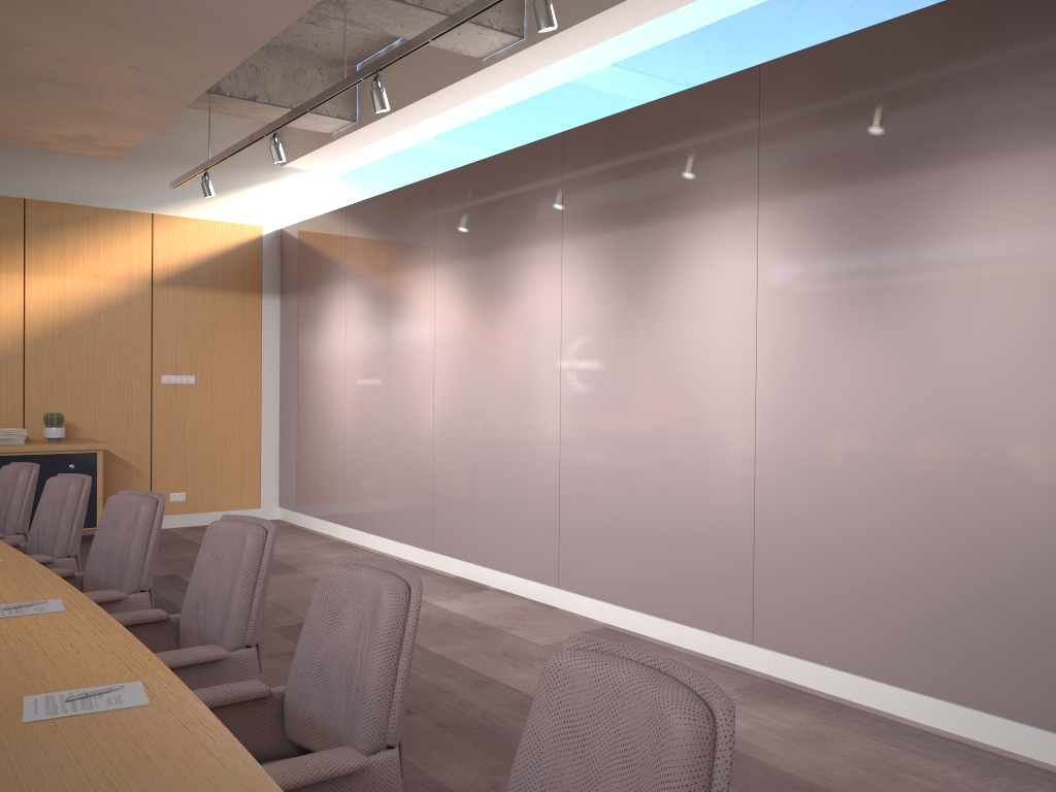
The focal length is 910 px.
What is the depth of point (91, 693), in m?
1.945
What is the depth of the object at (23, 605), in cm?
270.9
